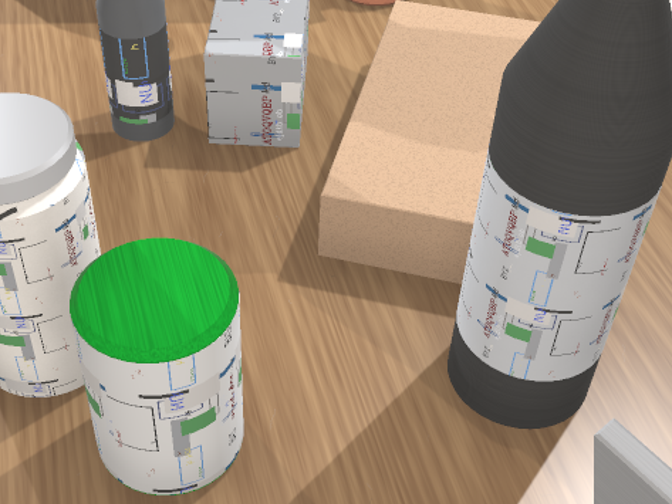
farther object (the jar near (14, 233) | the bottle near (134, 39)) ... The bottle
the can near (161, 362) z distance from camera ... 41.7 cm
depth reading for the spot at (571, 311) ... 46.7 cm
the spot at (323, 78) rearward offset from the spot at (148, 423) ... 30.0 cm
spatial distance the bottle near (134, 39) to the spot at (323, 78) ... 16.5 cm
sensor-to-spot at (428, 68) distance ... 67.3 cm
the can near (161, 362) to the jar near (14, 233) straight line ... 9.1 cm
